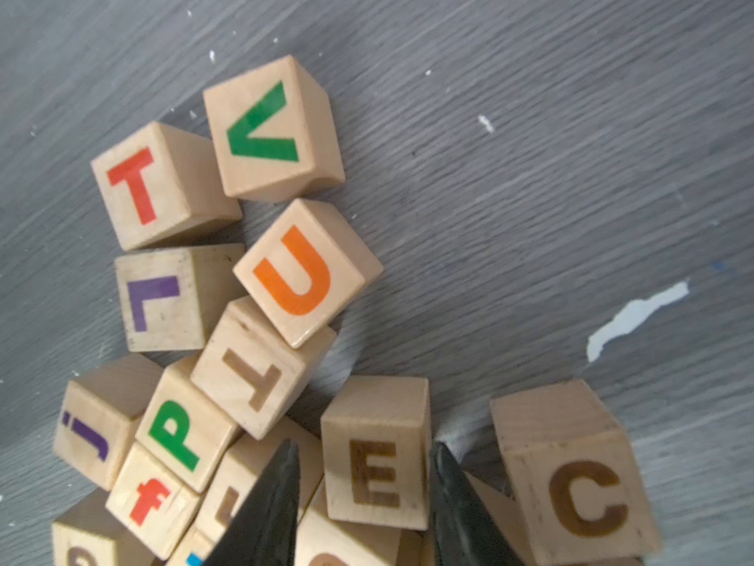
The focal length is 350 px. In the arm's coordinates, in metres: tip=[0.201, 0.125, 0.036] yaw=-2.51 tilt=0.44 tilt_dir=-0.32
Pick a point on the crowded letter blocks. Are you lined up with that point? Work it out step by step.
Crowded letter blocks: at (177, 296)
Spot straight below the gripper: (382, 456)
Offset right in the image ~ -0.065 m
Offset up in the image ~ 0.038 m
Image right, in the arm's axes = (cos(yaw), sin(yaw)) = (cos(-2.51), sin(-2.51)) = (-0.807, -0.590)
Image up, in the arm's axes = (-sin(yaw), cos(yaw)) = (0.590, -0.807)
Move = offset right * image right + offset up * image up = -0.065 * (-0.807, -0.590) + 0.038 * (0.590, -0.807) = (0.075, 0.008) m
Target = tip + move = (0.201, 0.125) + (0.075, 0.008) = (0.276, 0.133) m
Distance to move = sqrt(0.075**2 + 0.008**2) = 0.075 m
Lined up (within 0.02 m)? 0.075 >= 0.02, so no
